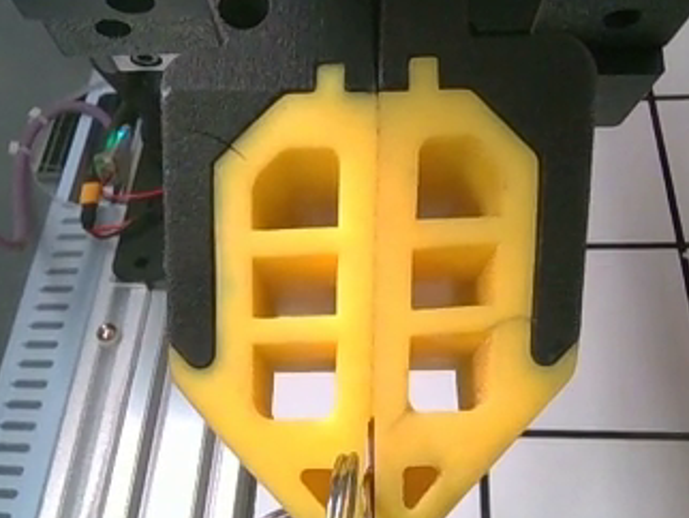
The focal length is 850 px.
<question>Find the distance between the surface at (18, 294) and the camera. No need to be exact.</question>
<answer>Estimated at 435 mm.</answer>
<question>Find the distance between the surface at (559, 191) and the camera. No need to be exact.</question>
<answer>Estimated at 105 mm.</answer>
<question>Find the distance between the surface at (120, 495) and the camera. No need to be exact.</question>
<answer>Estimated at 370 mm.</answer>
